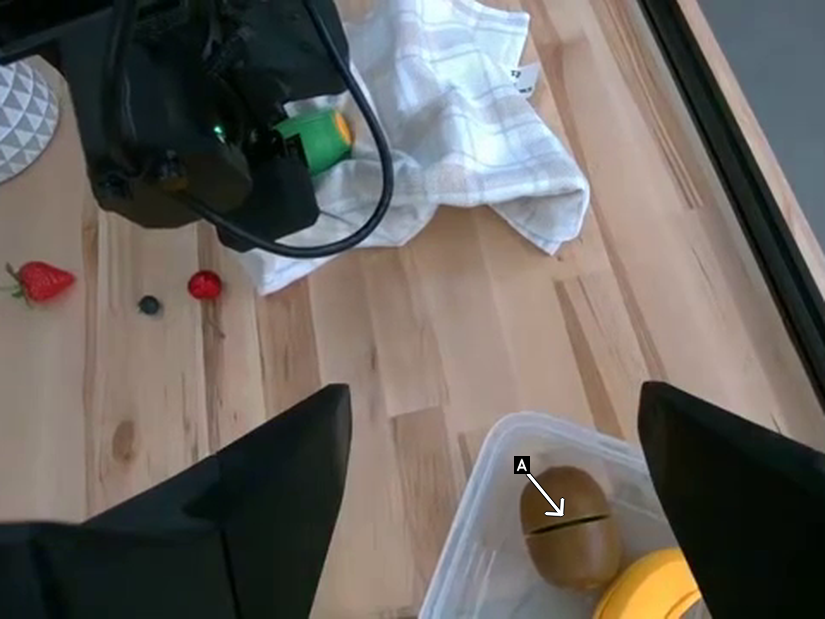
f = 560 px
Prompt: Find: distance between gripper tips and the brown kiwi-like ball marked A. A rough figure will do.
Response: Approximately 22 centimetres.

